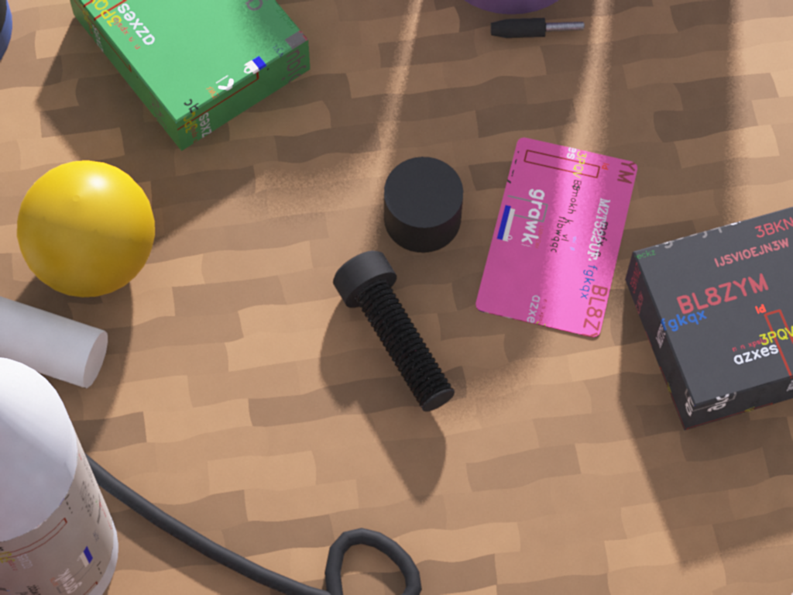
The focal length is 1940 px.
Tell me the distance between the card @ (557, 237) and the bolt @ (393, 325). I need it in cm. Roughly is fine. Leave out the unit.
9
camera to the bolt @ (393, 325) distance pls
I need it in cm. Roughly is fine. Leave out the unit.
80
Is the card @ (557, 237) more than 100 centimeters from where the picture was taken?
no
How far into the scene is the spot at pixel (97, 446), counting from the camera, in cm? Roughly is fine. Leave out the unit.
80
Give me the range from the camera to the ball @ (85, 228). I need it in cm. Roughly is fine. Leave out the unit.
78
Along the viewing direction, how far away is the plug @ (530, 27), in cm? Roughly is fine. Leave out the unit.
87
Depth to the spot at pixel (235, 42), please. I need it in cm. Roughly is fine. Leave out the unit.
85
